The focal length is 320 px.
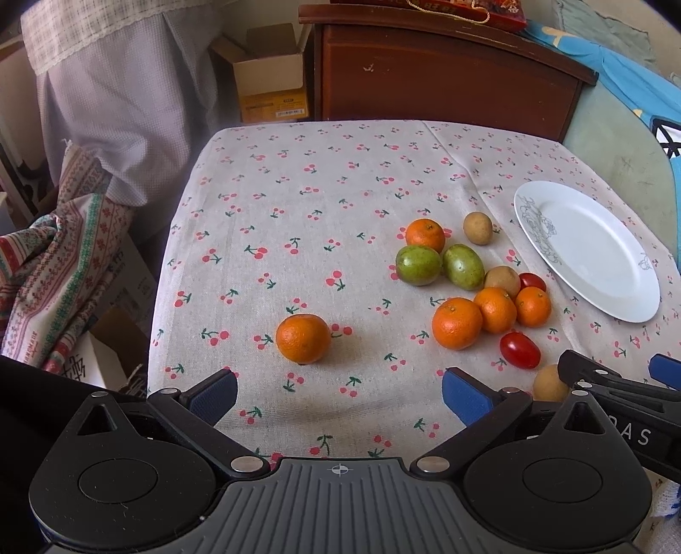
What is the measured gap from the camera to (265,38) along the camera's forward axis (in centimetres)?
59.0

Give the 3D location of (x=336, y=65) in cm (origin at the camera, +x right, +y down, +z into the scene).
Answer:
(-0.7, -31.5, 35.6)

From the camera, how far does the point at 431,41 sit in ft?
1.052

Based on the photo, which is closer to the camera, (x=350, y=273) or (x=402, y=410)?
(x=402, y=410)

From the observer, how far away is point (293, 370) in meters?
0.182

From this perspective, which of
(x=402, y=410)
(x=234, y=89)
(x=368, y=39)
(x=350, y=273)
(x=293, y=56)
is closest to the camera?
(x=402, y=410)

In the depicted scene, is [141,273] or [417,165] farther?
[141,273]

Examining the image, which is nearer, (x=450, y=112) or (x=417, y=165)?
(x=417, y=165)

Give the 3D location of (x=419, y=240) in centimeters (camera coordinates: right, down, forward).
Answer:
(5.8, -4.1, 22.9)

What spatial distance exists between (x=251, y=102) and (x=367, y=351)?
0.532m

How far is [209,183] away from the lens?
293mm

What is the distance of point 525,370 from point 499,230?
141 millimetres

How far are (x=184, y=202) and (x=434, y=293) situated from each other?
0.816 feet

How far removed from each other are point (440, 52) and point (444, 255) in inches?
13.13

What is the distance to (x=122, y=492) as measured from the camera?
0.043 meters

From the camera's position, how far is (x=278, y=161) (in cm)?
32.2

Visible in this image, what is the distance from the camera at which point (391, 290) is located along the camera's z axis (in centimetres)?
22.3

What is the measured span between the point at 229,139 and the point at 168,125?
0.162 metres

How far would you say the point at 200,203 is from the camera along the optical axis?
27.2cm

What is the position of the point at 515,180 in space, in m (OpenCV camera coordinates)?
(0.208, -0.137, 0.322)

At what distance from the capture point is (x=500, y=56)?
327mm

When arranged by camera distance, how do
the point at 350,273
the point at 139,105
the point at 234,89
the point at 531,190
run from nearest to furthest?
the point at 350,273
the point at 531,190
the point at 139,105
the point at 234,89

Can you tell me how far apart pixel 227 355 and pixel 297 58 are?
0.506m
